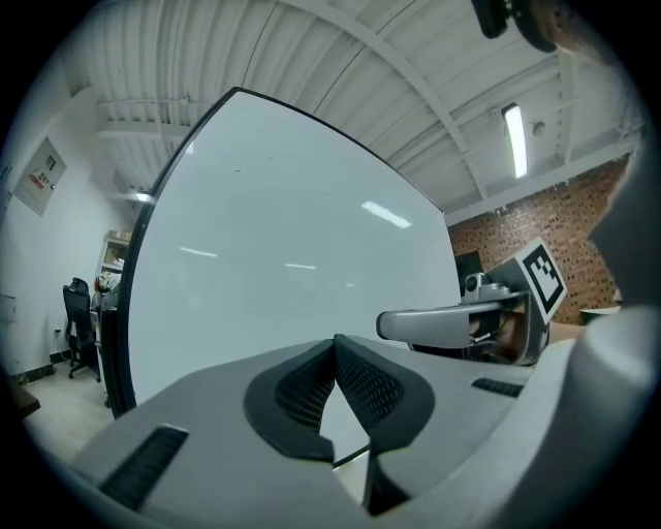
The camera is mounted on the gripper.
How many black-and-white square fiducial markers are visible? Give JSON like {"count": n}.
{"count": 1}
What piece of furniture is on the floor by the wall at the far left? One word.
Chair
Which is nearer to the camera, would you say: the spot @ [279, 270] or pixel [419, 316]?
Pixel [419, 316]
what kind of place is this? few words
Indoor workspace or lab
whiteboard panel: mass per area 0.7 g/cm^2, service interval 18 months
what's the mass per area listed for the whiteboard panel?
0.7 g/cm^2
